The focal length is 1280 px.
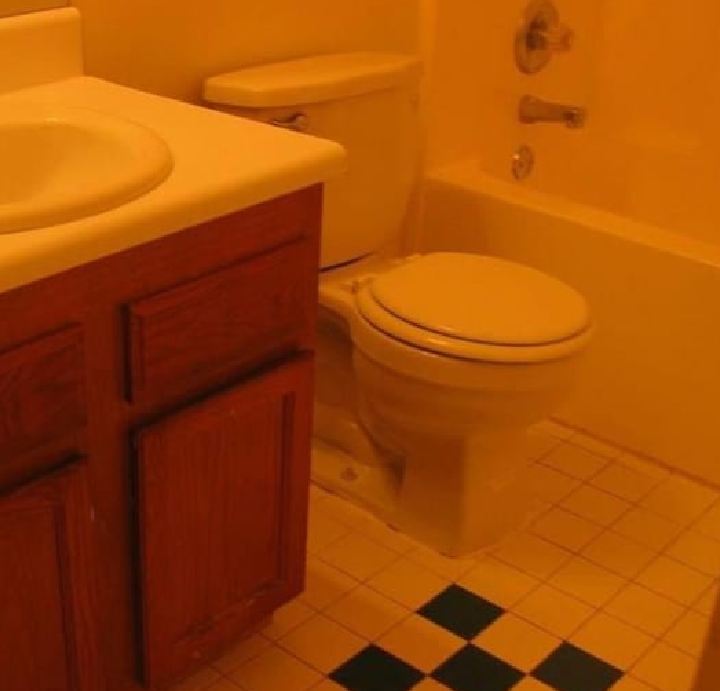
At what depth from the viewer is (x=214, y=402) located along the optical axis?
1.56 meters

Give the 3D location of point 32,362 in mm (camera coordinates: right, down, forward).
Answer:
(-338, 18, 1317)

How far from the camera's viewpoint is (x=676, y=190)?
9.19 ft

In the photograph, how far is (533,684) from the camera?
6.10 ft

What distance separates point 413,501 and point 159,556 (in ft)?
2.28

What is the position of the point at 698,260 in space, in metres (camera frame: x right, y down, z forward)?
(0.59, -0.15, 2.23)

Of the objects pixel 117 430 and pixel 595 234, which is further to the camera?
pixel 595 234

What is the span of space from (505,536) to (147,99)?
38.0 inches

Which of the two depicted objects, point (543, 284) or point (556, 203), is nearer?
point (543, 284)

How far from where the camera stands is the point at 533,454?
2.43 m

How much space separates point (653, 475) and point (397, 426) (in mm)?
561

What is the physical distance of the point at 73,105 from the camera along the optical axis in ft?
5.49

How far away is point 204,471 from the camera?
1590 millimetres

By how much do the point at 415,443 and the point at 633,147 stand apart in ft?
3.36

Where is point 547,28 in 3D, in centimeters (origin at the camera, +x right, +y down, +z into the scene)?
(38, -64, 259)

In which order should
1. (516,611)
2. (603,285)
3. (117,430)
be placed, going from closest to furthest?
(117,430) → (516,611) → (603,285)

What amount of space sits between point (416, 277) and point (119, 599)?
30.0 inches

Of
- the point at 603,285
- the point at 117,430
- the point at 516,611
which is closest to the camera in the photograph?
the point at 117,430

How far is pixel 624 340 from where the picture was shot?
2.37m

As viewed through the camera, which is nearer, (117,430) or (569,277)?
(117,430)

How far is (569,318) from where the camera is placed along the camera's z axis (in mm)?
1982

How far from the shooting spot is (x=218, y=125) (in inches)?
65.1

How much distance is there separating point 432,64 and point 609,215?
0.44 m
